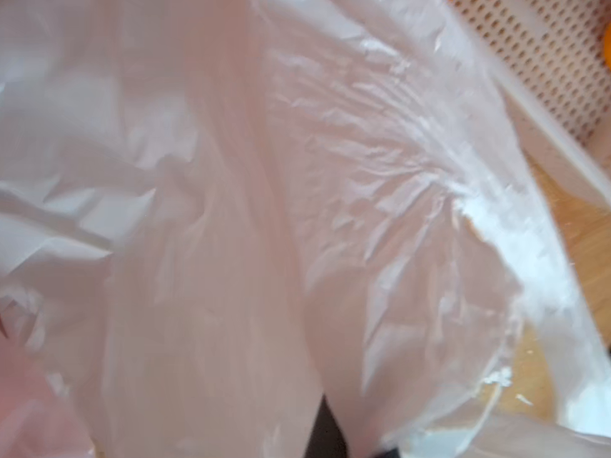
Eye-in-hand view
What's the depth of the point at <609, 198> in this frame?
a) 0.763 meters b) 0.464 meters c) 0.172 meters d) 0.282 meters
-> d)
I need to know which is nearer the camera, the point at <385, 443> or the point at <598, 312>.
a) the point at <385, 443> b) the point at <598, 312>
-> a)
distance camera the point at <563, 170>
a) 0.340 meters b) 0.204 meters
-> a)
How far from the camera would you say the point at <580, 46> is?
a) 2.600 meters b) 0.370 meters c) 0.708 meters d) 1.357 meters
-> b)
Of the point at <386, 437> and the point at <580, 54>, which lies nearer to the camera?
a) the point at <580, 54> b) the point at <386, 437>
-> b)
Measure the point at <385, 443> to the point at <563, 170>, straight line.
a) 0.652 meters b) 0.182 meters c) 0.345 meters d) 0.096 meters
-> c)
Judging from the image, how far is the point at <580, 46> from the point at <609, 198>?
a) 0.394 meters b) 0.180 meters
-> b)
